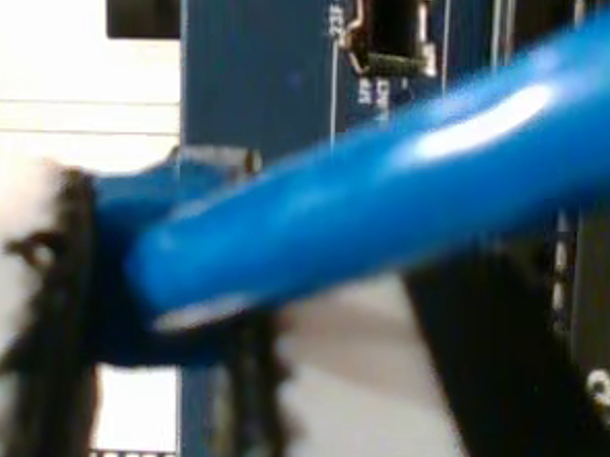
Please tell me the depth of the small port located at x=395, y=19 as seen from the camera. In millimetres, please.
183 millimetres

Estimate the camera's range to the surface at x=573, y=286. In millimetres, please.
182 millimetres

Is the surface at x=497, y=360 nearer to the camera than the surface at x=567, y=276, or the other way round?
the surface at x=497, y=360

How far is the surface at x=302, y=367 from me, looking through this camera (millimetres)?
77 millimetres

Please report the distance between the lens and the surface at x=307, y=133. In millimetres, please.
188 millimetres

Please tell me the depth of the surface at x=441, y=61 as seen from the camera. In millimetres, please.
184 millimetres

